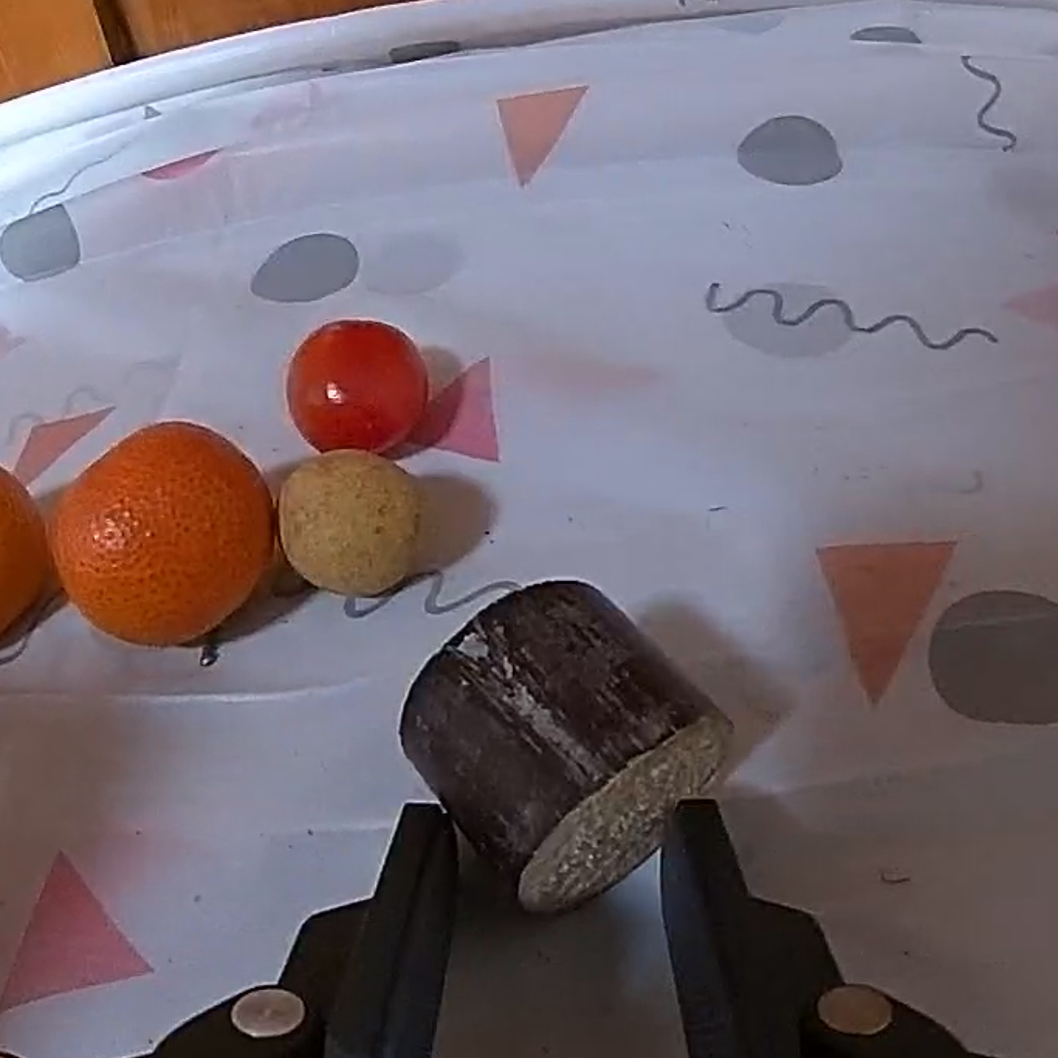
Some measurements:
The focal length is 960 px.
If this photo were mirrored by mistake, on which side of the small tan fruit located at (353, 522) would the dark sugarcane chunk appear, left or right? Left.
Trimming the picture strip by strip from its top, does the dark sugarcane chunk survive longer than the red tomato located at (357, 388)? Yes.
Treated as a south-up map, would the dark sugarcane chunk lie to the north of the red tomato located at (357, 388)? Yes.
To drag the small tan fruit located at (353, 522) away from the dark sugarcane chunk, should I pull it leftward in the picture? Yes.
Pulled directly away from the camera, would the red tomato located at (357, 388) lead the way ahead of the dark sugarcane chunk? Yes.
